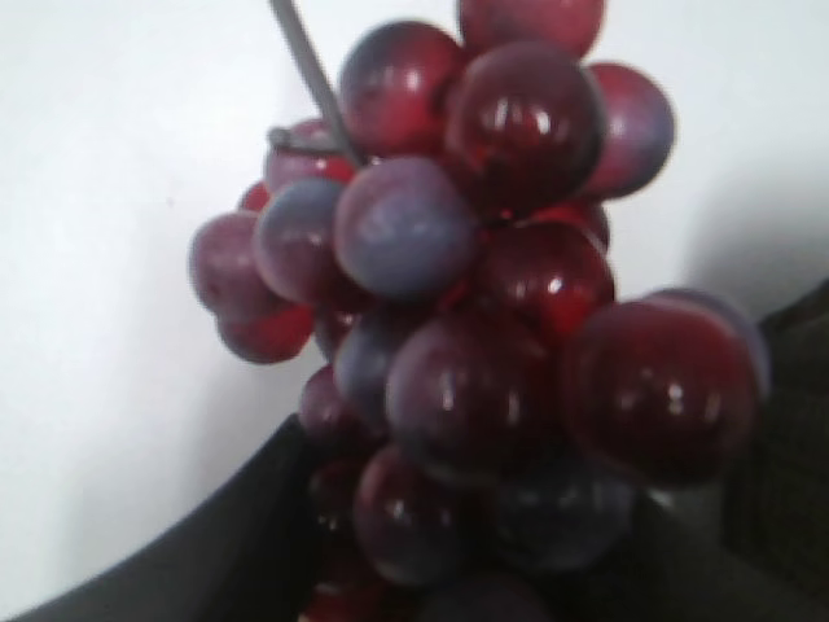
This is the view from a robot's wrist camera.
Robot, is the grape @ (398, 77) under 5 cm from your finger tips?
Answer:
nope
